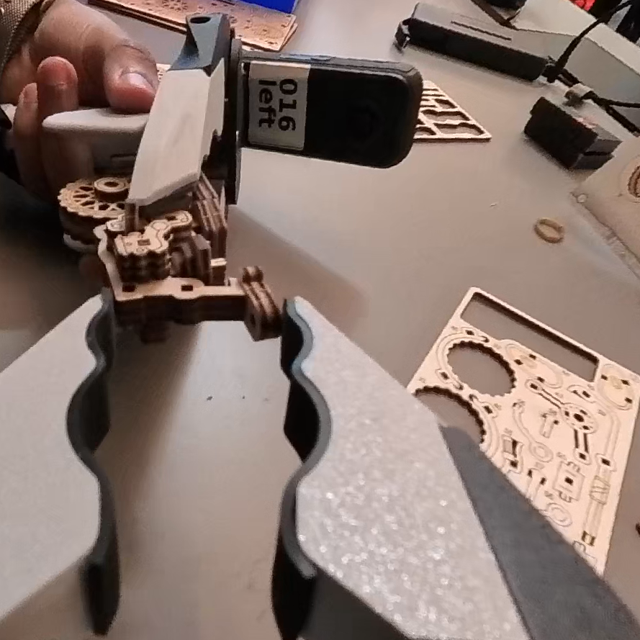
Length of the straight line joining the grey table at 371,228 and the wooden model at 162,258? Reply in plain English.
They're about 0.222 m apart.
I'd like to know the distance between the spot at 26,153 and the spot at 205,34. Reply in plain English.
They're about 0.093 m apart.
For this image, determine the depth of the spot at 598,494. Reply in plain English.
0.258 m.
